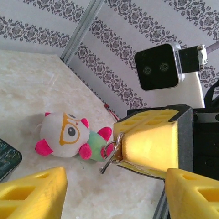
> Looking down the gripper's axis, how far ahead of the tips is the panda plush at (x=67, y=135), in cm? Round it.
26 cm
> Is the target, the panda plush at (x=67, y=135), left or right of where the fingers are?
left
